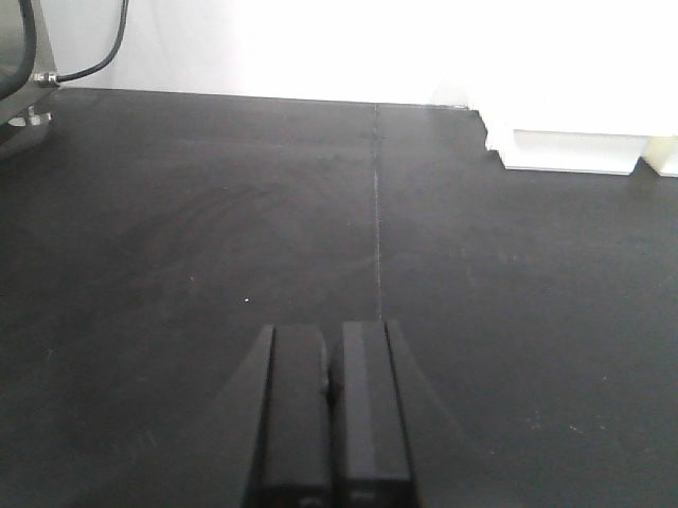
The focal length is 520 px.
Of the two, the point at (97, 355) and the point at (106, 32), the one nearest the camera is the point at (97, 355).
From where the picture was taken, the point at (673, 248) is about 43.8 centimeters away.
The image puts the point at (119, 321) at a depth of 34.3 centimeters.
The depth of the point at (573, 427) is 28.4 centimeters.
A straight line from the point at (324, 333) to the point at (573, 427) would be 15.2 centimeters long.
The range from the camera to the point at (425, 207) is 48.3 centimeters.
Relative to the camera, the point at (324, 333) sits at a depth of 34.1 centimeters.
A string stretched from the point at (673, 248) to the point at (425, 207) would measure 20.7 centimeters.
